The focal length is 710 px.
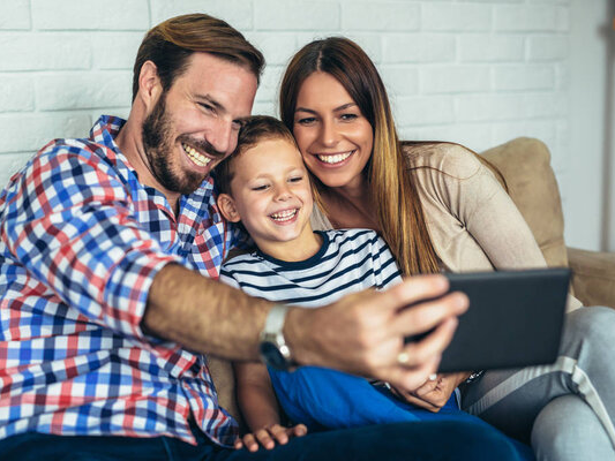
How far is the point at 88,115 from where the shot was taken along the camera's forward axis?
1.67 metres

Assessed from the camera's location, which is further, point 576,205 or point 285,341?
point 576,205

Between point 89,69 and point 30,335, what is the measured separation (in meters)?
0.76

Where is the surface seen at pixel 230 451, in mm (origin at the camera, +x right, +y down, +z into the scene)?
(-130, 373, 1198)

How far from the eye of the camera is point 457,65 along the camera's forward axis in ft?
7.39

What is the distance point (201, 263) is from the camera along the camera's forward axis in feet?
4.46

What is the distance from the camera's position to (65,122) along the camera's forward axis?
1.64m

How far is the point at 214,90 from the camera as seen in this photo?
132 centimetres

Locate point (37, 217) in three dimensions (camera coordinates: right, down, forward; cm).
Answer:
(-40, -2, 105)

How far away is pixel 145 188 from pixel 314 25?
2.91 ft

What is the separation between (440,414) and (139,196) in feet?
2.25

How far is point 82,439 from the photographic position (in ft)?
3.62

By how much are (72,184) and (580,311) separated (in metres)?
0.98

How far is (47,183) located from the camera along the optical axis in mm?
1059

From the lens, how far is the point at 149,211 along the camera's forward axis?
4.18ft

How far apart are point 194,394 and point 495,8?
1673 mm

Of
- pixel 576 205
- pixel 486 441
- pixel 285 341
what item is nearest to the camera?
pixel 285 341

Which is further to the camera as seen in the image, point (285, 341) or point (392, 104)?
point (392, 104)

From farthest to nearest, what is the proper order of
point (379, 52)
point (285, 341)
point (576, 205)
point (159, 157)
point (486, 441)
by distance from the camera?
point (576, 205)
point (379, 52)
point (159, 157)
point (486, 441)
point (285, 341)

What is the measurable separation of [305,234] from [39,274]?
62 cm

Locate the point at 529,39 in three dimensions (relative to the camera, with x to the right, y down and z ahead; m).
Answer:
(0.75, -0.64, 2.39)

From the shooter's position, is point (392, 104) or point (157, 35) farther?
point (392, 104)

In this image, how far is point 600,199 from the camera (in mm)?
2739
